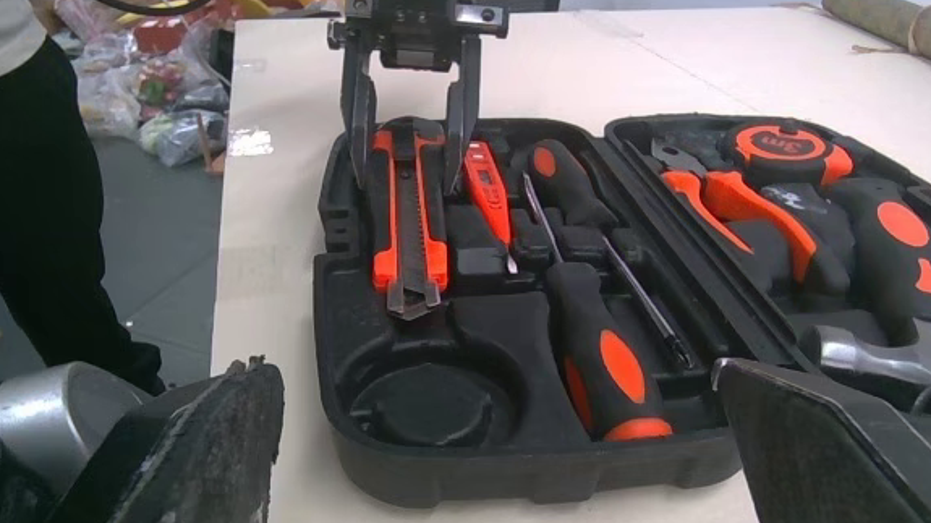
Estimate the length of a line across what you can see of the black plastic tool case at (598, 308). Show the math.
Actual span ≈ 21.2 cm
Edge pixels: (314, 317), (861, 301)
Span in the image = √((861 - 314)² + (317 - 301)²) = 547 px
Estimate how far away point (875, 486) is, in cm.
6.3
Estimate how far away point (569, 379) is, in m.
0.211
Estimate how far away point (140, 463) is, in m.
0.062
